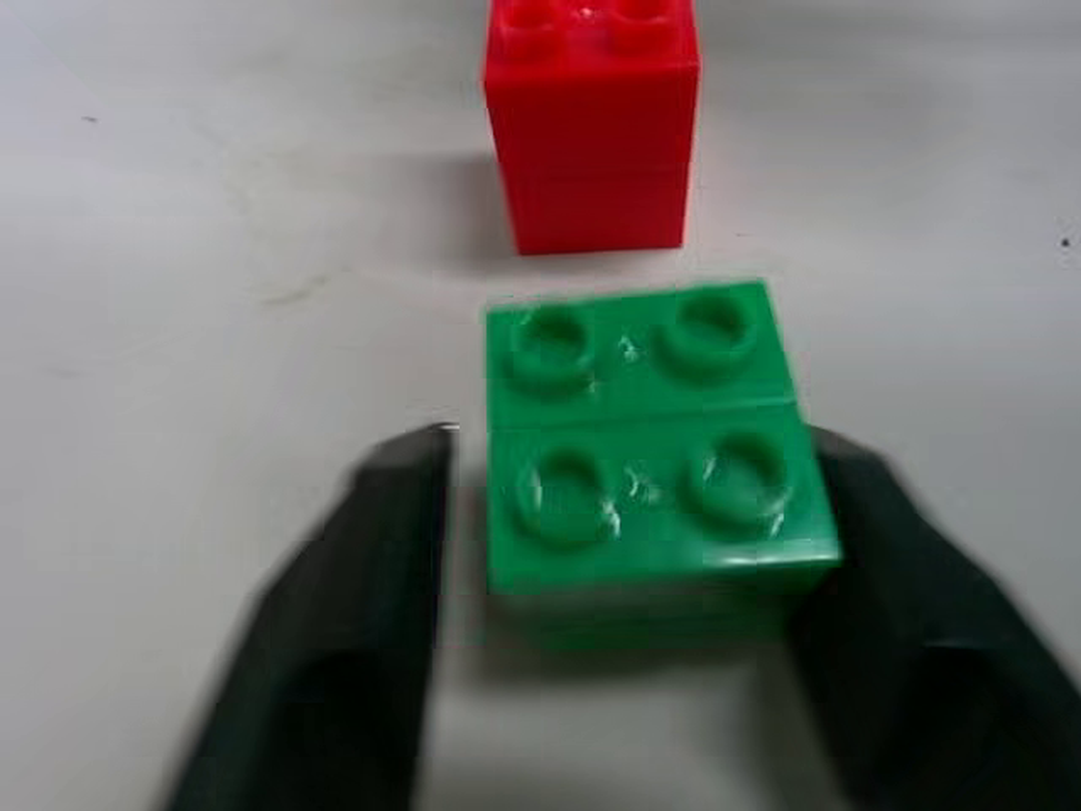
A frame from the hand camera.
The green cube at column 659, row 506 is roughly 3.6 centimetres across.
